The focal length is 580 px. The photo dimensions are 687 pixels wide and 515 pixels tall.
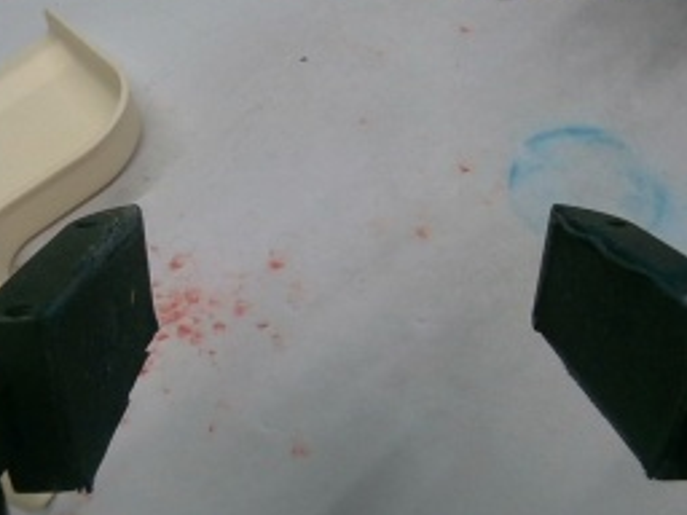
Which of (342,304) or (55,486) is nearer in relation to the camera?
(55,486)

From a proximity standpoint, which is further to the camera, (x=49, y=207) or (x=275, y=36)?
(x=275, y=36)

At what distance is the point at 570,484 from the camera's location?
136mm

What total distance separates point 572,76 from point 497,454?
0.138m

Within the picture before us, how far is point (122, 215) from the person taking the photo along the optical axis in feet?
0.341

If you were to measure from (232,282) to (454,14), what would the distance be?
0.471ft

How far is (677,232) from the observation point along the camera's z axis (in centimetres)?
17.1

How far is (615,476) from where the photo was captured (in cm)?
13.7

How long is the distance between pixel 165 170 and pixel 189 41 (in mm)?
74

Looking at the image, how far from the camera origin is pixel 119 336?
9.4 cm

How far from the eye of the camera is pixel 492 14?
0.234 metres

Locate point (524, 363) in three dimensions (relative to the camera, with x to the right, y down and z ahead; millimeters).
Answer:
(47, 28, 154)

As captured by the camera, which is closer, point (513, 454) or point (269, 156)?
point (513, 454)

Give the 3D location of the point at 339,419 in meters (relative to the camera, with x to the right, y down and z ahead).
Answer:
(-0.001, 0.042, 0.150)

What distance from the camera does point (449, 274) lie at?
6.72 inches

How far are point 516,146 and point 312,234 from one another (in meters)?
0.073

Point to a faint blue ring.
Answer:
(589, 183)

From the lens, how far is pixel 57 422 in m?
0.076
